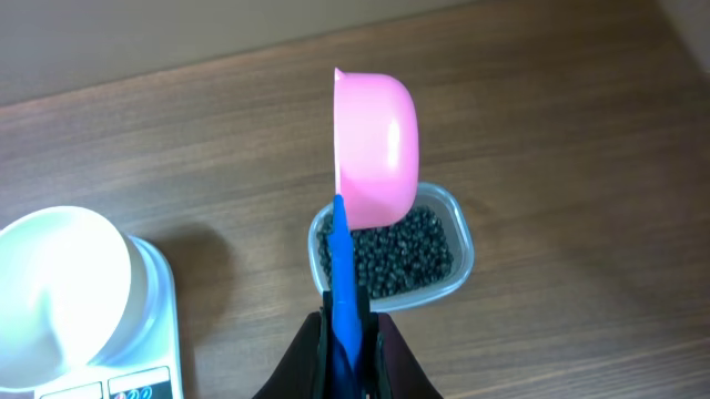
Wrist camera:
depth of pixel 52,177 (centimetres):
48.8
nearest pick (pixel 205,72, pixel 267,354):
pixel 267,354
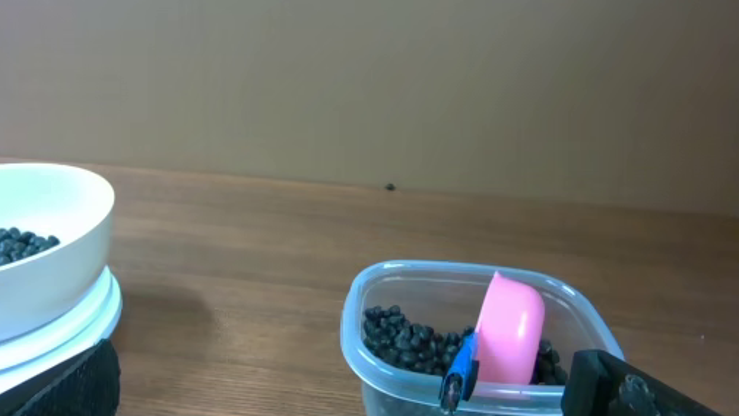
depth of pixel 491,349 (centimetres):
27.5
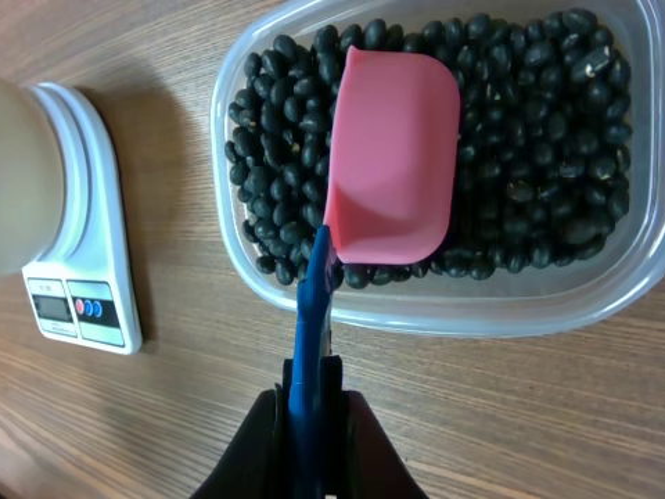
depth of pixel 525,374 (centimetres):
20.7
